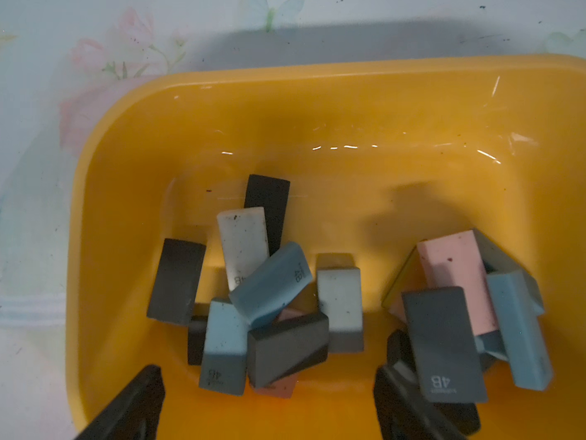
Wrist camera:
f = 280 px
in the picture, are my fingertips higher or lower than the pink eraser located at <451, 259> lower
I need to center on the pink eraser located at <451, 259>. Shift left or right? right
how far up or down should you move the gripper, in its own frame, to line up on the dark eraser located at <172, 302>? 30 mm down
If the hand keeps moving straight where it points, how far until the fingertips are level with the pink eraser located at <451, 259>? about 47 mm
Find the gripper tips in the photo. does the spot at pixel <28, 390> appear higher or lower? lower
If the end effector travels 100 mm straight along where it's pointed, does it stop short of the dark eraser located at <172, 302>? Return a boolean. false
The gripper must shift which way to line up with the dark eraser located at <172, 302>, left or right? left
